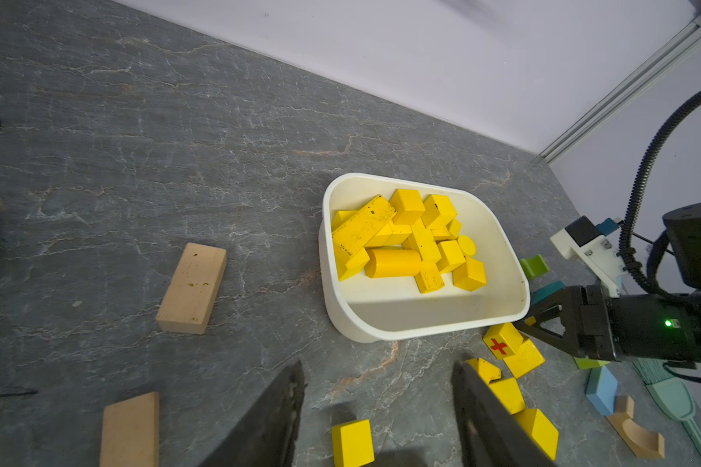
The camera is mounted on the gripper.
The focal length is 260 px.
[request] In this photo, which way should my eyes move to go from the light blue block at column 601, row 384 to the small yellow cube at column 351, row 443, right or left?
[reply] Left.
[request] Which side of the green block at column 534, row 266 needs a block so the small yellow cube at column 351, row 443 can't slide sideways into it, right or left, from the camera's view?
[reply] Left.
[request] A rope from the camera is just long enough to reach the small yellow cube at column 351, row 443. Would it reach the light blue block at column 601, row 384 too?
[reply] No.
[request] Should the photographer's focus distance for the small yellow cube at column 351, row 443 be set farther or nearer compared with that for the green block at column 534, row 266?
[reply] Nearer.
[request] Suppose the light blue block at column 601, row 384 gets flicked horizontally so it crosses the whole picture before leaving. Does it go left or right?
[reply] Left.
